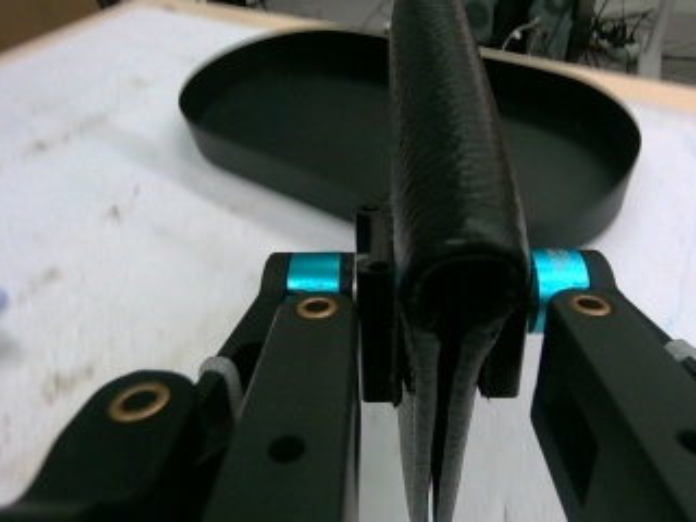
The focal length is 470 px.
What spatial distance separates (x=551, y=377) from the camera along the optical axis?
75 mm

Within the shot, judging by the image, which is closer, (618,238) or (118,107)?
(618,238)

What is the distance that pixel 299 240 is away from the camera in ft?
0.836

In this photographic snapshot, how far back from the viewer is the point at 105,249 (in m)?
0.272

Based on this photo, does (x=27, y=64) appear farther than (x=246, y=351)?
Yes

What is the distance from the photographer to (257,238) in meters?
0.261

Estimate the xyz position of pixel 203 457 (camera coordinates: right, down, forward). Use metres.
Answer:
(-0.018, 0.025, 0.062)

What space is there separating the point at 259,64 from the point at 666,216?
0.991 ft

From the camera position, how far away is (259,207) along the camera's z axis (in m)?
0.277

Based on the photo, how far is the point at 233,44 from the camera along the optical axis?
0.451 metres

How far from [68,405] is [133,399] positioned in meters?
0.175

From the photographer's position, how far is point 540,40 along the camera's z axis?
4.787ft

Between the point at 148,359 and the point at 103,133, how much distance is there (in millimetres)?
223

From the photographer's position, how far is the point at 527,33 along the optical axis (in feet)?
4.709

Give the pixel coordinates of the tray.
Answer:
(257, 142)

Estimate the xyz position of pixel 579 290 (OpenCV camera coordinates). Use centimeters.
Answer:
(3.9, 0.5, 7.7)

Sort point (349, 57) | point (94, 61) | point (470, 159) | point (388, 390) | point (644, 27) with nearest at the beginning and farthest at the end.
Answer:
1. point (470, 159)
2. point (388, 390)
3. point (349, 57)
4. point (94, 61)
5. point (644, 27)

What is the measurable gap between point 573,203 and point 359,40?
20.7 centimetres

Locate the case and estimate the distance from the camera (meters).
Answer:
[455, 142], 0.072 meters
